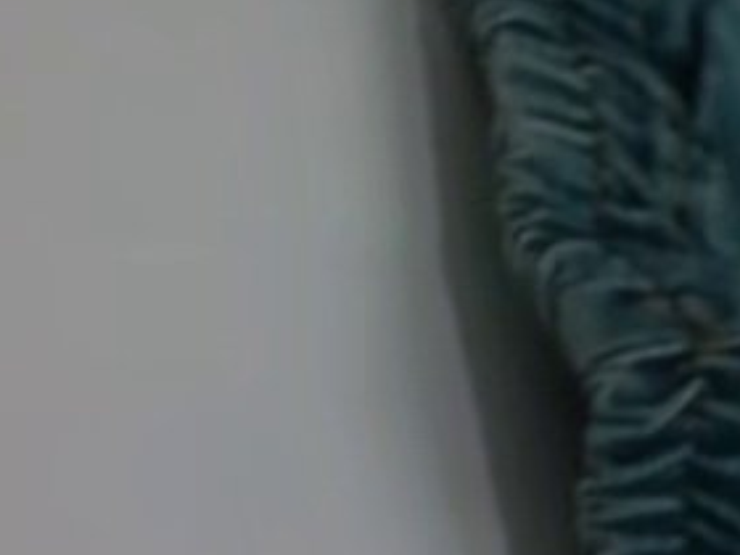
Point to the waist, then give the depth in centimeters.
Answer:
(614, 334), 25.0 centimeters

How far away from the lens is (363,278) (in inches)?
10.07

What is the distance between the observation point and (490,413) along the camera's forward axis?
261 millimetres

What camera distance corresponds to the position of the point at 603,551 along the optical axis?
237 millimetres

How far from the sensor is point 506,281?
0.28 m

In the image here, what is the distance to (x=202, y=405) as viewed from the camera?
0.23 meters

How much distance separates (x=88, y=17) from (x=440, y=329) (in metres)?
0.07

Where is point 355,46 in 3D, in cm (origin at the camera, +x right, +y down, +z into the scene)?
(-0.3, -4.0, 27.7)

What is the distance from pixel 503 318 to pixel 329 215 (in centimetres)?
3.7

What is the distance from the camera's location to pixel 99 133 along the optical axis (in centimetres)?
23.6

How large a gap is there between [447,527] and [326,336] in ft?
0.11

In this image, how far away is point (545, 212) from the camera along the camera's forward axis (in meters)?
0.26

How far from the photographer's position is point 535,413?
26.8 centimetres

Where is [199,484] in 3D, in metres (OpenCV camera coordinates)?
(-0.023, 0.028, 0.222)

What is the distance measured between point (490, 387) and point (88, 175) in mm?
75
